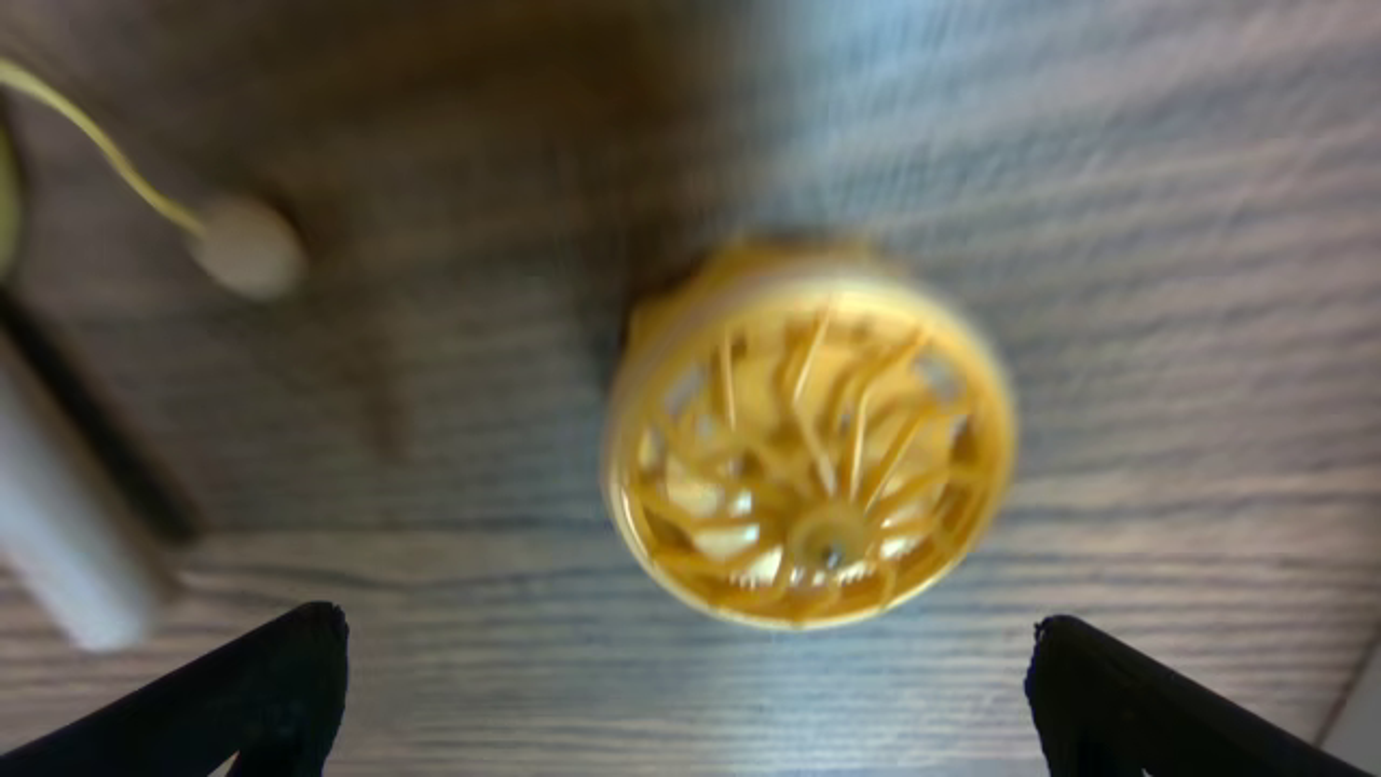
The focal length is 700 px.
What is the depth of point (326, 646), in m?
0.090
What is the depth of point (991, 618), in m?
0.130
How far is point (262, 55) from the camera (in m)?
0.086
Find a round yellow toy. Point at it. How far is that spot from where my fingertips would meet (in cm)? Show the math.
Where the fingertips would meet: at (685, 639), depth ≈ 9.5 cm
Round yellow toy: at (812, 430), depth ≈ 8.5 cm
Ahead = object depth − fingertip depth = 8.5 − 9.5 = -1.0 cm
Right of the fingertips ≈ 1.6 cm
Down from the fingertips ≈ -2.9 cm
Distance = √(ahead² + right² + down²) = √((-1.0)² + 1.6² + (-2.9)²) = 3.5 cm
